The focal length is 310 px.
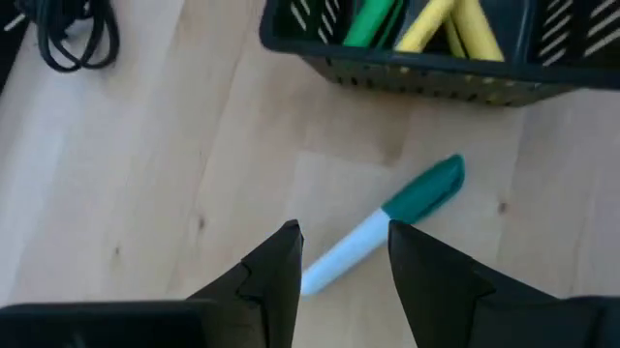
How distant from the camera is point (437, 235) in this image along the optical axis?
136 millimetres

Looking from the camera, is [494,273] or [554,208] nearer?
[494,273]

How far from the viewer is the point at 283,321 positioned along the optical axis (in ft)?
0.25

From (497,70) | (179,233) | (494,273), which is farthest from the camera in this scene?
(179,233)

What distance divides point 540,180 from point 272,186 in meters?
0.12

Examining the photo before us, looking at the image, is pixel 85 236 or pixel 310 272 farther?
pixel 85 236

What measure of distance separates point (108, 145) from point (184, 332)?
18.4 cm

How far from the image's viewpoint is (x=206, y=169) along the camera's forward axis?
0.542 ft

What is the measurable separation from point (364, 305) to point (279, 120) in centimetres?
9.8

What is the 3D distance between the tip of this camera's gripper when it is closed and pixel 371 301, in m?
0.05

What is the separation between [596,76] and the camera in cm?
8.4

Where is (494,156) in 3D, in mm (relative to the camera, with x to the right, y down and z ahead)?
(79, -9, 136)

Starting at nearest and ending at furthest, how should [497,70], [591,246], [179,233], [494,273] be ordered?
[494,273], [497,70], [591,246], [179,233]

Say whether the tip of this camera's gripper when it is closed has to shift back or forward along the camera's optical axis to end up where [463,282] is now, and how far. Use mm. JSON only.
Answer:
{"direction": "back", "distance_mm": 46}

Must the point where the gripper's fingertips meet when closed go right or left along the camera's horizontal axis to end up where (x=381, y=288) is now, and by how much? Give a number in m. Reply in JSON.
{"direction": "right", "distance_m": 0.020}

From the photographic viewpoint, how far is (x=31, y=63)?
8.14 inches

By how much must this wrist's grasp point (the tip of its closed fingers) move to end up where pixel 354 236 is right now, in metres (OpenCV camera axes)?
(0.008, 0.007, 0.029)

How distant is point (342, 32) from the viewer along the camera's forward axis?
155 millimetres

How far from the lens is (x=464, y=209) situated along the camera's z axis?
0.14 meters

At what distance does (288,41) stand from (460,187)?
0.09 meters

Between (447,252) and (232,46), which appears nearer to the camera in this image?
(447,252)

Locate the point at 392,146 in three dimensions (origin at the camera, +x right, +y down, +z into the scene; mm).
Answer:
(37, -14, 146)

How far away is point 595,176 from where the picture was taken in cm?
12.6

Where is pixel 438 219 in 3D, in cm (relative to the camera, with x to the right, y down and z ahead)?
(5.5, 1.9, 13.7)

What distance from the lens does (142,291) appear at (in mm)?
162

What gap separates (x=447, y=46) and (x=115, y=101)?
185mm

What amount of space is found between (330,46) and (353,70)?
1.8 centimetres
